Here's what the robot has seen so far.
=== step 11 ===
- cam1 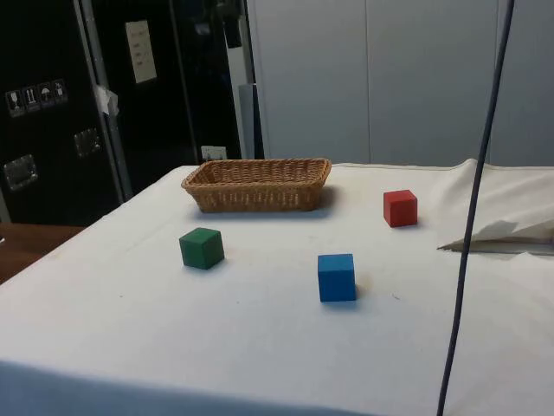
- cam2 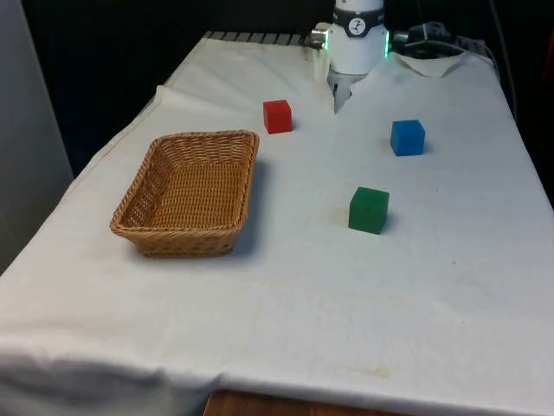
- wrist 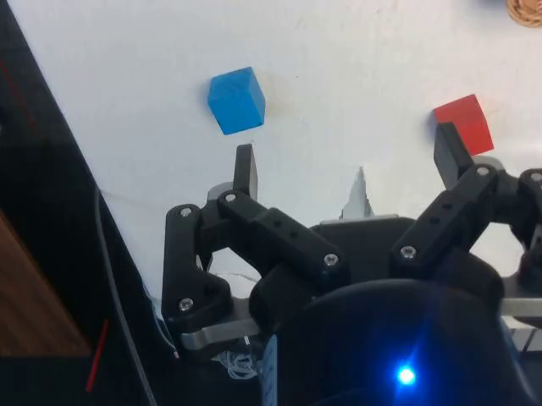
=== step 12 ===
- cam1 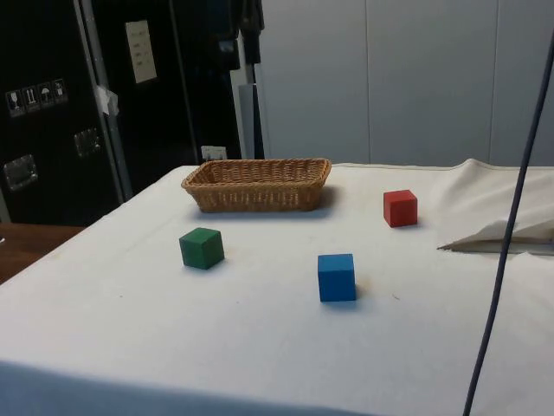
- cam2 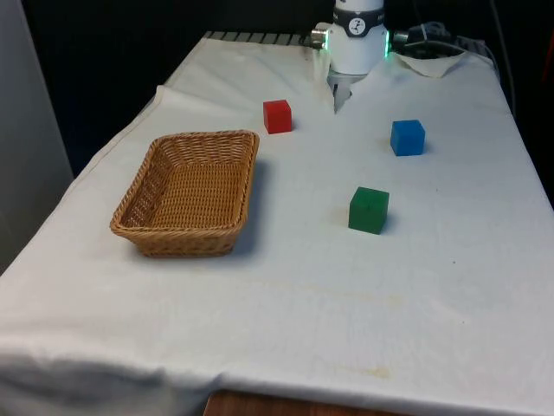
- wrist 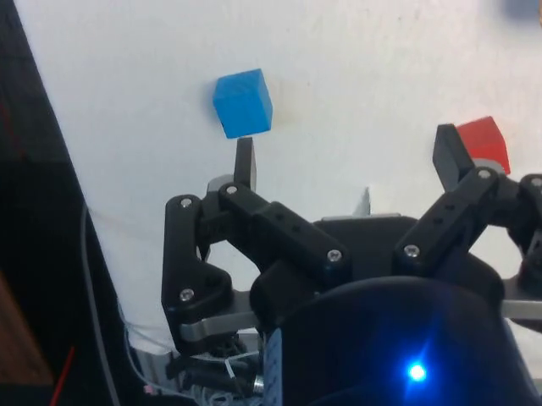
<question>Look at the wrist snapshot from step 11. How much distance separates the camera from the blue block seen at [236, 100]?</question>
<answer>Looks like 562 mm.</answer>
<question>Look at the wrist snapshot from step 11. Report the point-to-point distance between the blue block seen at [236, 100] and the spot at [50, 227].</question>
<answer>Close to 1050 mm.</answer>
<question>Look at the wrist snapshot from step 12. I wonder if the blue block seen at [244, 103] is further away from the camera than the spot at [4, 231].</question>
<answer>No.</answer>
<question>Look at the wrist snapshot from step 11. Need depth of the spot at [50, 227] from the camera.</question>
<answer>Roughly 1427 mm from the viewpoint.</answer>
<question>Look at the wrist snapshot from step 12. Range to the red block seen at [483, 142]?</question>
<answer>Around 545 mm.</answer>
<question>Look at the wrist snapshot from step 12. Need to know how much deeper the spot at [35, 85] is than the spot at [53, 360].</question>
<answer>Depth difference is 311 mm.</answer>
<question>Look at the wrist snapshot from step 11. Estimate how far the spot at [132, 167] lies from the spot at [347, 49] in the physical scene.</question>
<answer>~329 mm</answer>
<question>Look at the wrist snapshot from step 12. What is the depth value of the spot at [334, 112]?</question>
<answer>Looks like 583 mm.</answer>
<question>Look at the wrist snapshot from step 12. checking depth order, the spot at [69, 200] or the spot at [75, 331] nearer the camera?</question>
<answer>It's the spot at [75, 331].</answer>
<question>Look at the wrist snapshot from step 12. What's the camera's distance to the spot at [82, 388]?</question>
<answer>About 1115 mm.</answer>
